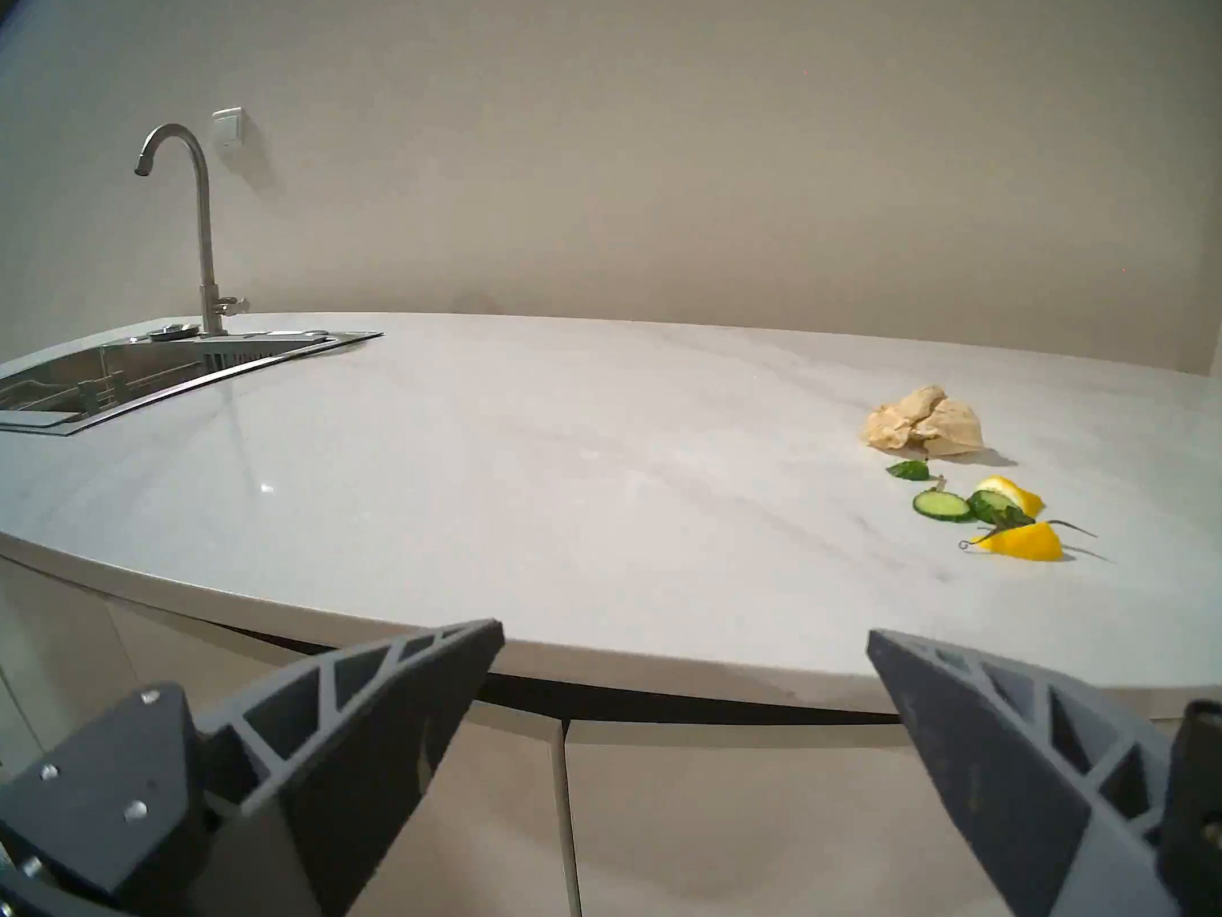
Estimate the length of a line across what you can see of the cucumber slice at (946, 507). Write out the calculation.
Physical span ≈ 2.6 cm
Edges: (915, 497), (968, 514)
Span in the image = √((968 − 915)² + (514 − 497)²) = 56 px
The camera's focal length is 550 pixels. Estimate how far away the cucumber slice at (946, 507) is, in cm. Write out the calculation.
Depth = focal length × physical span ÷ span in the image = 550 × 2.6 ÷ 56 = 25.5 cm
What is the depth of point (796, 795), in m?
0.157
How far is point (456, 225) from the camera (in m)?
1.033
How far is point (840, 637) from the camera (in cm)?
17.1
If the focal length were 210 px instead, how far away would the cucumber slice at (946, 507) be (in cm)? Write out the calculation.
Depth = focal length × physical span ÷ span in the image = 210 × 2.6 ÷ 56 = 9.8 cm
